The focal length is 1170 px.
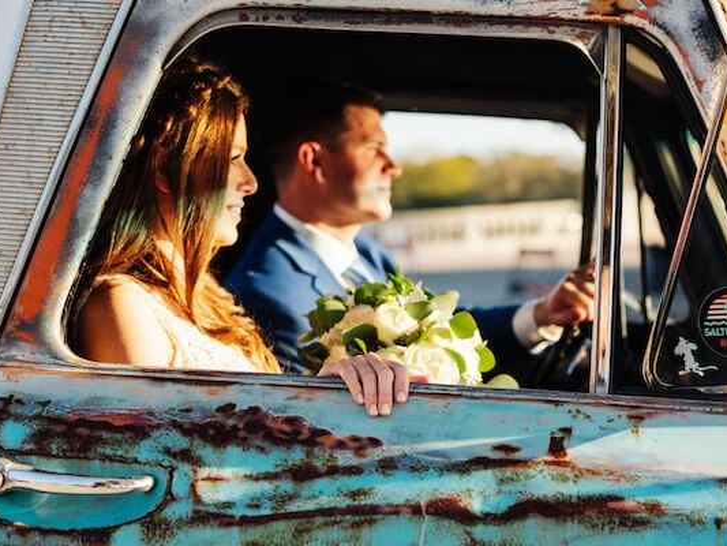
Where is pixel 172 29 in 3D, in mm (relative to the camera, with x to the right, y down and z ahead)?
(-311, -396, 1914)

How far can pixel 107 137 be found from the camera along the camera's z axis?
6.27ft

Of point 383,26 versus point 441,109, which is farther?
point 441,109

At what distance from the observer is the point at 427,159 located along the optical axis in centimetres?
4416

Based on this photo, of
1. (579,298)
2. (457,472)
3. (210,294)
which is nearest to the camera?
(457,472)

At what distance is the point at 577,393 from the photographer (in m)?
1.81

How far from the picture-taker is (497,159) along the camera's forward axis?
135 feet

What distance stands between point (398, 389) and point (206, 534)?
1.19ft

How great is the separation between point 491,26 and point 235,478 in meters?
0.83

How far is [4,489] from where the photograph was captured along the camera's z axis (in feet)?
5.81

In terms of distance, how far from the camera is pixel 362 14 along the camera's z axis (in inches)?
76.0

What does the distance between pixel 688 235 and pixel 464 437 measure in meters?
0.46

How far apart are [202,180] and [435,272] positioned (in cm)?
1583

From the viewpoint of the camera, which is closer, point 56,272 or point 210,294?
point 56,272

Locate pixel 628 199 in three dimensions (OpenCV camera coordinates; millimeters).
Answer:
(855, -236, 3778)

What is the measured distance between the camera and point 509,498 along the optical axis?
1.74m

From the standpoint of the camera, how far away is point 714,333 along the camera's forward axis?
1815mm

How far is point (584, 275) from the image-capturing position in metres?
3.37

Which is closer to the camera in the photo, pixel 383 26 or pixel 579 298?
pixel 383 26

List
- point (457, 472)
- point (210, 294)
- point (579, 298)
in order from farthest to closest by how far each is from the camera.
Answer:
point (579, 298) → point (210, 294) → point (457, 472)

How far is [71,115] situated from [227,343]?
2.79 feet

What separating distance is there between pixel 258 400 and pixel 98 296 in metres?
0.47

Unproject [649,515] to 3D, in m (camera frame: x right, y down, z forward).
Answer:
(0.42, 0.35, 1.71)
